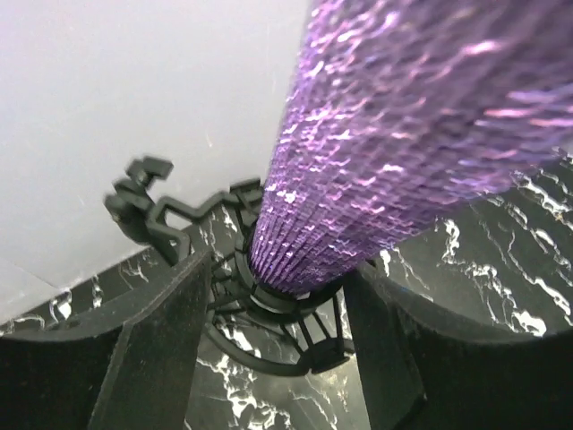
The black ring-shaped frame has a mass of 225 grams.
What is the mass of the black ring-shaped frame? The black ring-shaped frame has a mass of 225 grams.
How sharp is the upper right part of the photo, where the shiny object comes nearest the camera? Blurry and out of focus
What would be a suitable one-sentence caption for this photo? A shiny purple cylindrical object sits in a black ring-shaped frame between two dark gripper fingers, above a black surface with white veins.
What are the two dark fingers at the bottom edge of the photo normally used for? Gripping and picking up objects
Along the viewing direction, how far away is the point at 386,143? Around 5.9 centimetres
